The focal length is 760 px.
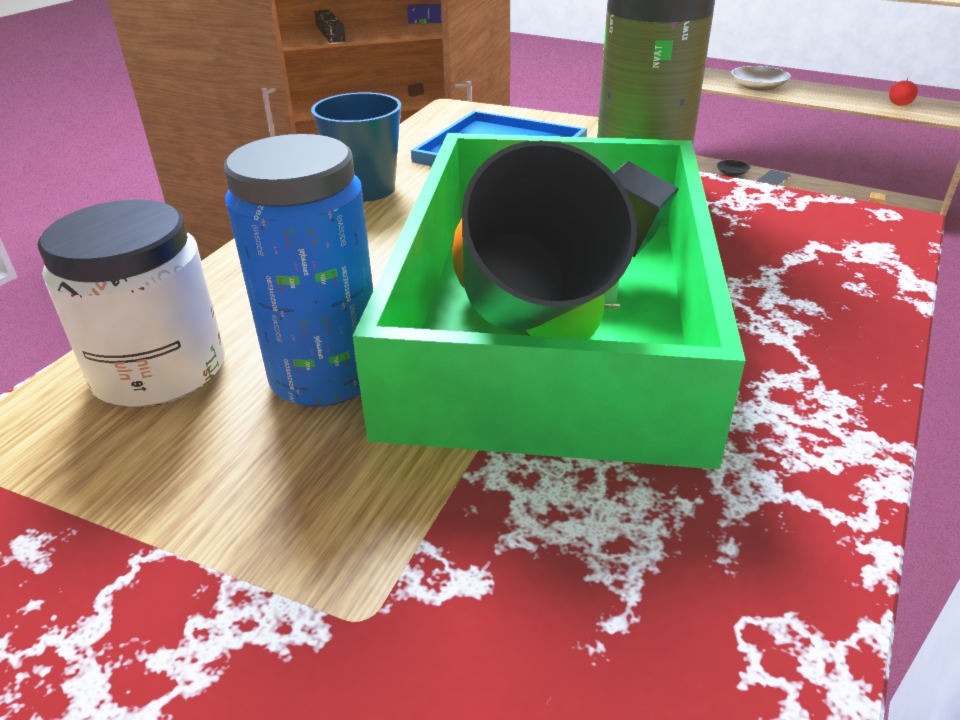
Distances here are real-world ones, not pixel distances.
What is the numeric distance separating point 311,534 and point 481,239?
195 millimetres

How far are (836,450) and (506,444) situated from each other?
18.7 centimetres

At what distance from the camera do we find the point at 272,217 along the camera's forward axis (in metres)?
0.389

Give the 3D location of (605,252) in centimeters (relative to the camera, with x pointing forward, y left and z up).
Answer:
(41.6, -6.9, 5.9)

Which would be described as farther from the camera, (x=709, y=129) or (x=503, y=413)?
(x=709, y=129)

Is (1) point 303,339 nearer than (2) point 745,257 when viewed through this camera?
Yes

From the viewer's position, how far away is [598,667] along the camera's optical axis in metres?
0.327

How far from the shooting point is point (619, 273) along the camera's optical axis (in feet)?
1.258

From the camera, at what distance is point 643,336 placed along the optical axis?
0.520 m

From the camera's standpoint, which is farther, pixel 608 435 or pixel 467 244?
pixel 608 435

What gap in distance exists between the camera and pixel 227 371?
501 mm

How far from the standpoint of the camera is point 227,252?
634 mm

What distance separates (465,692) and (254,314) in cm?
24.1

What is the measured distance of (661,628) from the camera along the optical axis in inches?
13.45

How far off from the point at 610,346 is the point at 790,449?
0.434ft

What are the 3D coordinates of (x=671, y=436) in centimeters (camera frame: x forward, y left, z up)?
(41.1, -10.4, -4.1)

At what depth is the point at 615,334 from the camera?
52.2 cm
